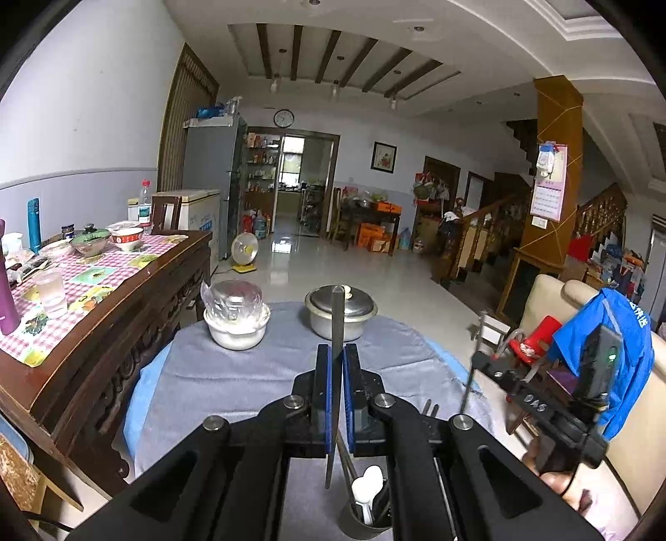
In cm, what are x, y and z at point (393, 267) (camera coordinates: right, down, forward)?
(92.4, -27.0, 376.4)

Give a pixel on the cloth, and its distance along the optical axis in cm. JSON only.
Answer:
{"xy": [233, 375], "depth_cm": 54.9}

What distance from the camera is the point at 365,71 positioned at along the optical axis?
8.659 feet

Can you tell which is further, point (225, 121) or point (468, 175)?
point (468, 175)

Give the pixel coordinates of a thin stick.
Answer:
(468, 387)

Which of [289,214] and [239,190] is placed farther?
[289,214]

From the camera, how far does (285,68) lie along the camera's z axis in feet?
8.707

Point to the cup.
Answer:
(366,520)

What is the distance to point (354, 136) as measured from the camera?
168.48 inches

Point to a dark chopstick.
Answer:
[336, 321]

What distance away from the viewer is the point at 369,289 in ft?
9.355

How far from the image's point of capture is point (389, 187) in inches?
189.24

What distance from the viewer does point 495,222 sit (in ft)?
10.151

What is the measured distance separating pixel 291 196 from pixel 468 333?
4.171 metres

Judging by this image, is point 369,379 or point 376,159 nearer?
point 369,379

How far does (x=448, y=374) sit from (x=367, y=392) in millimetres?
683

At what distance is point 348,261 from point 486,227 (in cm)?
213.2

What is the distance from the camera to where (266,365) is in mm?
605

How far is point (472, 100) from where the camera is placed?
9.199 feet

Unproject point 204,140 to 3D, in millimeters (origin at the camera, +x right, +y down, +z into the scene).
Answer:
(-1499, -1704, 2359)

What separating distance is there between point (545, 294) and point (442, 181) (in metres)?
4.259
